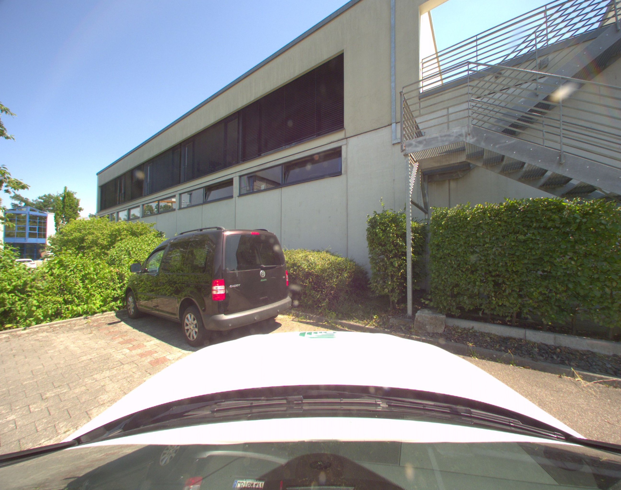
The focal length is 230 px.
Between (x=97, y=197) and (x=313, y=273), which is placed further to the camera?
(x=97, y=197)

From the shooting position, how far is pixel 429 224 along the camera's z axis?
4.01 meters

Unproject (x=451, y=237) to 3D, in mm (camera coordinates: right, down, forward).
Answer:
(2245, -91, 3812)

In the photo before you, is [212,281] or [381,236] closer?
[212,281]

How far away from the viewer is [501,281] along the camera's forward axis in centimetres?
347

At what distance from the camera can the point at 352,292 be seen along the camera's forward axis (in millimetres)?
5474

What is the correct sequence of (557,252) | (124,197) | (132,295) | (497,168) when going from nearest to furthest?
1. (557,252)
2. (497,168)
3. (132,295)
4. (124,197)

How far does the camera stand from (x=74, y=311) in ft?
16.9

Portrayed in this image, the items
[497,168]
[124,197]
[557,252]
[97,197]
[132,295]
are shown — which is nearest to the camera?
[557,252]

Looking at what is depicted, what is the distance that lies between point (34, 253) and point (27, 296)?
4949 cm

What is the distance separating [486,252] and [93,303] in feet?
26.1

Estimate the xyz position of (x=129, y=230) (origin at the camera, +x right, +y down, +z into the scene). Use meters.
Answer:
(-9.34, -0.68, 11.69)

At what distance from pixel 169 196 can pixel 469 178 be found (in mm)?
15672

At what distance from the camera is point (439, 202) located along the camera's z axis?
601 centimetres

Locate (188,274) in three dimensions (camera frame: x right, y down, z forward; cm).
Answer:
(-209, 50, 383)

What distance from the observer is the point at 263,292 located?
3.92 metres

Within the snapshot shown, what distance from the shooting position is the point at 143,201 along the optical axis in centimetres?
1692

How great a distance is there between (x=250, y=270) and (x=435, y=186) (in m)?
5.13

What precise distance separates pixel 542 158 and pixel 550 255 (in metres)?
1.36

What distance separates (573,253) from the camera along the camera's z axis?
3040mm

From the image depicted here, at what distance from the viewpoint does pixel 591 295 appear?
9.68 ft

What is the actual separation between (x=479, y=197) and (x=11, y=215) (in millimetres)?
12070

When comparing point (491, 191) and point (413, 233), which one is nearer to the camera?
point (413, 233)
